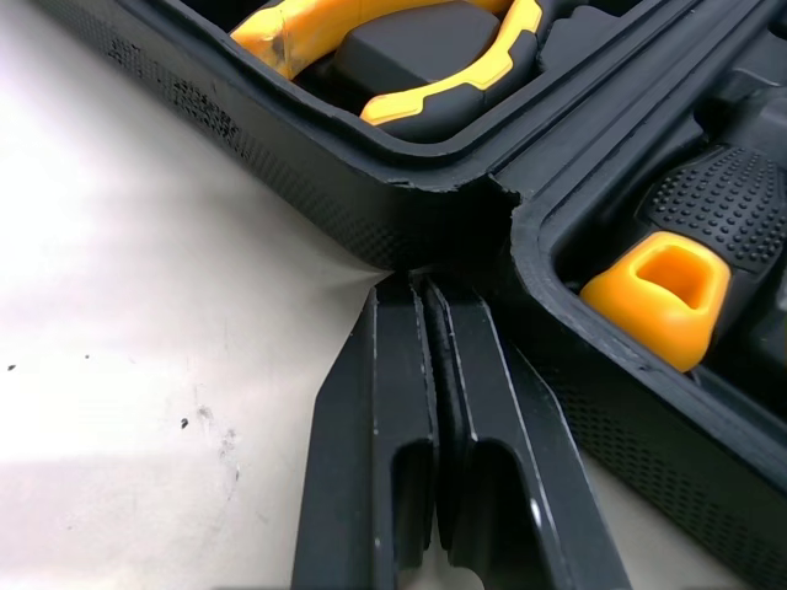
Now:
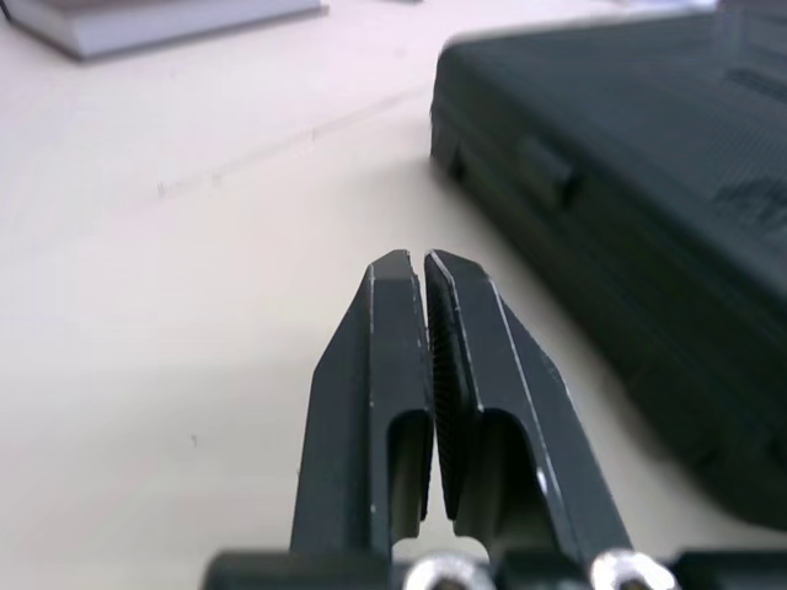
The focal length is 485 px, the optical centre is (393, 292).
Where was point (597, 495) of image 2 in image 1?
on the gripper
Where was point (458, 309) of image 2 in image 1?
on the gripper
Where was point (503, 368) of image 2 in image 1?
on the gripper
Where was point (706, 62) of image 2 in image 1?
out of view
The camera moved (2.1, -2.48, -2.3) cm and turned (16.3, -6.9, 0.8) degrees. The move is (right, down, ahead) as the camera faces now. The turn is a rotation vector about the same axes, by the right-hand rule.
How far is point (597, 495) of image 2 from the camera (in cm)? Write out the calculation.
In image 1: it moves with the camera, so can't triangulate
Depth by eye ≈ 5.6 cm
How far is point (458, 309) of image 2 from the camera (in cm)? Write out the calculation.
In image 1: it moves with the camera, so can't triangulate
Depth by eye ≈ 7.0 cm
